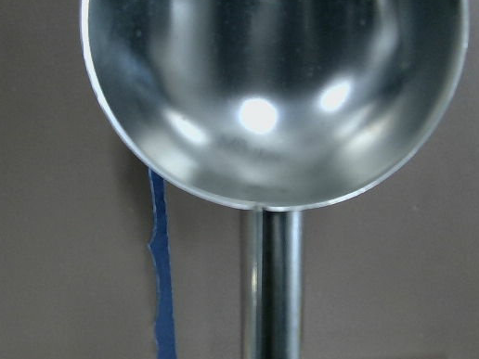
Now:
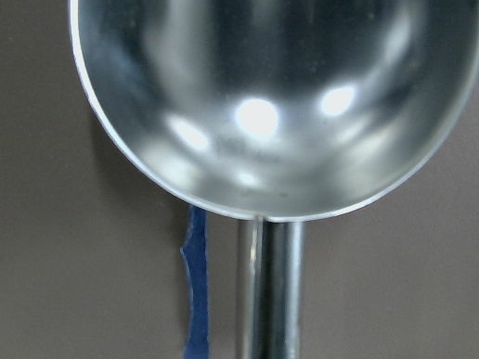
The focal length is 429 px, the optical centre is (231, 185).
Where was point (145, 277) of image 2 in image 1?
[120, 267]
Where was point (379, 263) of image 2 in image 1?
[310, 255]
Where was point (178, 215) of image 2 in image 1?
[144, 218]
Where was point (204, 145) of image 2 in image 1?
moved
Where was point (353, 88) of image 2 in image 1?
moved
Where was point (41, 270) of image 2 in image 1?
[39, 261]
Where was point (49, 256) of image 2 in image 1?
[45, 251]
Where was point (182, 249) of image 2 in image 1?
[149, 244]
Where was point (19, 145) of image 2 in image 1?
[19, 165]
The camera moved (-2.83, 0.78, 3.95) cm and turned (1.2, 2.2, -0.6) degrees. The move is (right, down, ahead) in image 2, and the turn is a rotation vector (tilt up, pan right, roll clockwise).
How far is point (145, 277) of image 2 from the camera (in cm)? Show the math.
Same point in image 1: (120, 267)
Lens distortion: small
With the camera's turn undone = (120, 267) rotated by (-1.2, -2.2, 0.6) degrees = (101, 276)
Disparity in x = 101 - 145 = -44 px
Pixels from centre = 101 - 231 = -130 px
Depth = (focal length · move right - pixels from centre · move ahead) / disparity = (429 · (-2.83) - (-130) · 3.95) / (-44) = (-1214.07 - (-513.5)) / (-44) = -700.57 / (-44) = 15.9 cm
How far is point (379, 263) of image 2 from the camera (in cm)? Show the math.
Same point in image 1: (310, 255)
Lens distortion: small
With the camera's turn undone = (310, 255) rotated by (-1.2, -2.2, 0.6) degrees = (293, 265)
Disparity in x = 293 - 379 = -86 px
Pixels from centre = 293 - 231 = 62 px
Depth = (focal length · move right - pixels from centre · move ahead) / disparity = (429 · (-2.83) - 62 · 3.95) / (-86) = (-1214.07 - 244.9) / (-86) = -1458.97 / (-86) = 17.0 cm
